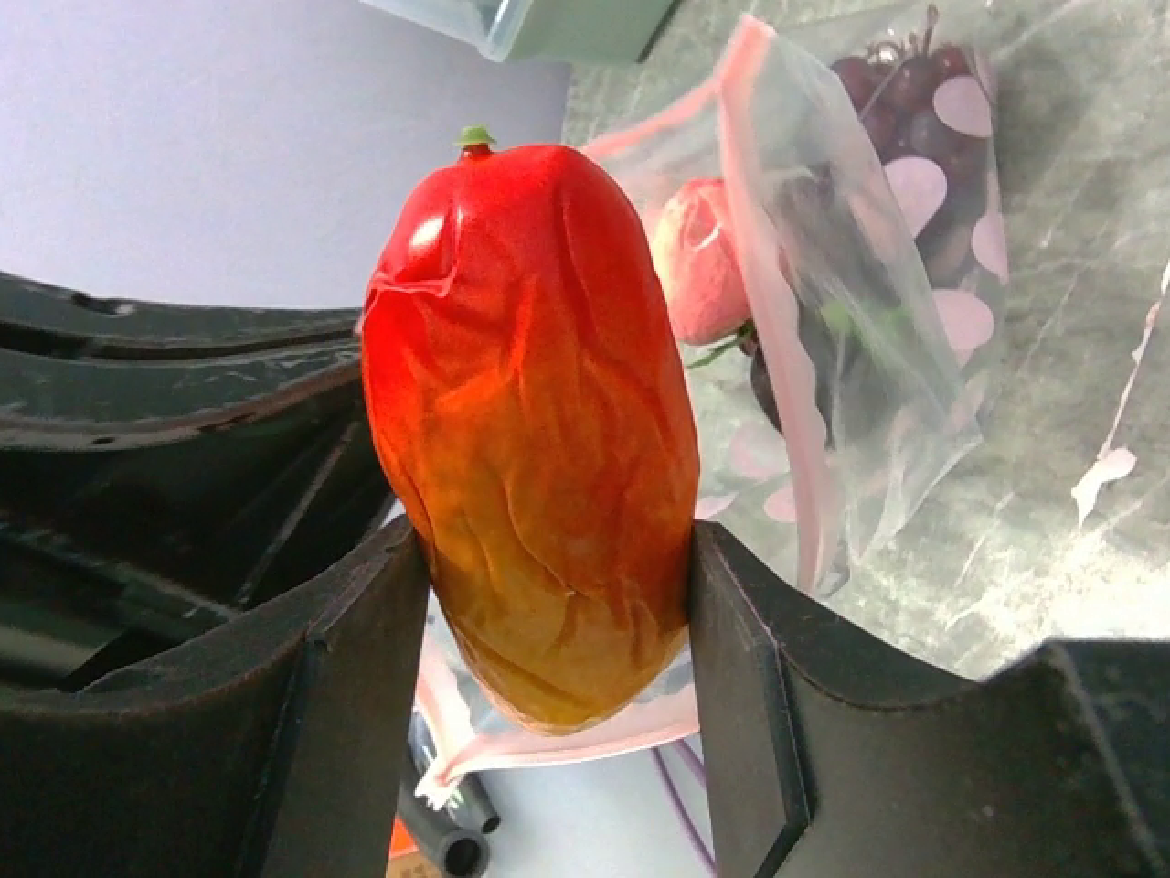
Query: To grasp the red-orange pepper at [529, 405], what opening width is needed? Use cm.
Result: 5.0 cm
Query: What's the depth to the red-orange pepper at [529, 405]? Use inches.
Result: 4.5 in
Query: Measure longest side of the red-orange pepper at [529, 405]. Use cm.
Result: 9.5 cm
